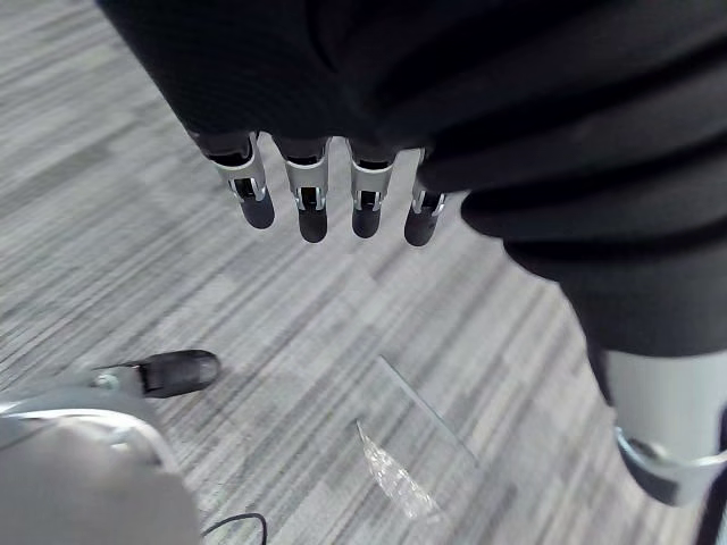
distance from camera to the spot at pixel <287, 375> (cm)	61
range to the spot at pixel <187, 111> (cm)	9
distance between the spot at pixel <287, 375> and the spot at pixel <541, 223> (cm)	59
the spot at pixel <509, 330> camera distance (cm)	80
the spot at pixel <428, 298> z-depth (cm)	74
depth to the spot at pixel <541, 223> (cm)	7
the spot at pixel <361, 348> z distance from camera (cm)	66
the spot at pixel <494, 487> observed depth (cm)	70
